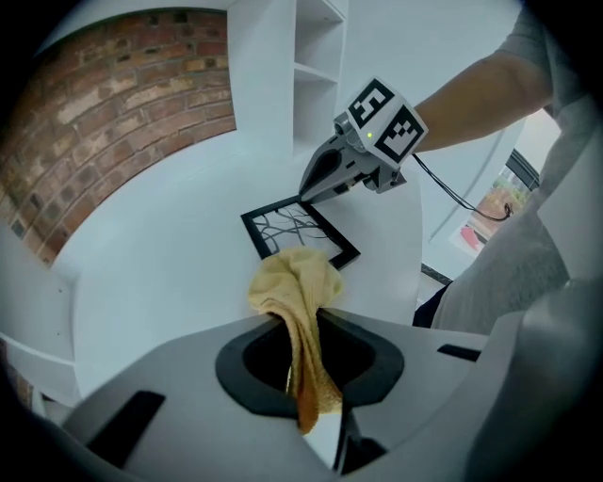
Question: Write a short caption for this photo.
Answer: A gripper holds a yellow cloth beside a black picture frame while a second gripper touches the frame's edge.

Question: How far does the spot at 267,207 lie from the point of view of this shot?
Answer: 22.9 centimetres

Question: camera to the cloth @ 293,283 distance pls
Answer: 10.6 centimetres

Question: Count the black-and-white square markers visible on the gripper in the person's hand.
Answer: There are two square markers visible on it.

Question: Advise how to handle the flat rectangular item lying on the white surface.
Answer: Hold it by its black border and wipe the middle gently, in case the front is fragile.

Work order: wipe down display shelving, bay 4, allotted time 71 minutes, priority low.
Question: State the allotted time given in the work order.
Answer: 71 minutes

